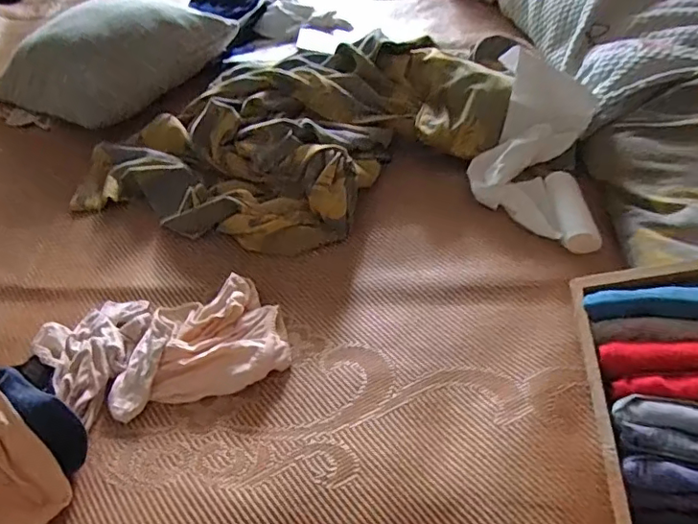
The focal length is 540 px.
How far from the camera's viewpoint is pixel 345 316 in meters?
0.707

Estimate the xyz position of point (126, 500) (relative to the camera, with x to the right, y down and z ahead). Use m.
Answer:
(-0.229, 0.245, 0.538)

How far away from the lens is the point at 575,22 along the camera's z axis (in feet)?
3.335

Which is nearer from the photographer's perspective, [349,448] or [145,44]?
[349,448]

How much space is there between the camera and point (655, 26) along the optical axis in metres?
0.961

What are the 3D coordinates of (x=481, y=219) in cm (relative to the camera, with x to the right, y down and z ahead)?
(19.8, -6.4, 82.2)

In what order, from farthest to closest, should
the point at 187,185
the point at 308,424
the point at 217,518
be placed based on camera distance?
the point at 187,185, the point at 308,424, the point at 217,518

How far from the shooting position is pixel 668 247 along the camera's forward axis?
2.211 feet

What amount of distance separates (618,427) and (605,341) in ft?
0.317

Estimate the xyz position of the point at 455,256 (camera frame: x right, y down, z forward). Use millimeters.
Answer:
(149, -7, 767)

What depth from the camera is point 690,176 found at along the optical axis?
74.2 cm

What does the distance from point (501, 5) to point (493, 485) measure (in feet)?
3.579

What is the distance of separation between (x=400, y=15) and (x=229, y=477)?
1167 millimetres

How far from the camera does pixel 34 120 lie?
1059mm

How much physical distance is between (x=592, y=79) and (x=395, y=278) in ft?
1.583

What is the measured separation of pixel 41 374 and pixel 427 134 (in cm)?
64.3

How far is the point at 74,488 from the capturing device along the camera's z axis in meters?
0.545

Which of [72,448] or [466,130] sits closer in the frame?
[72,448]

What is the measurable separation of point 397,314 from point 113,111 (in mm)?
688

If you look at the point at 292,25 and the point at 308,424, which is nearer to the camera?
the point at 308,424

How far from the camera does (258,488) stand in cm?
54.4

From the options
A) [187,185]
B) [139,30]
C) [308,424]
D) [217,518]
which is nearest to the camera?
[217,518]

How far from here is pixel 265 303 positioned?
0.713 m
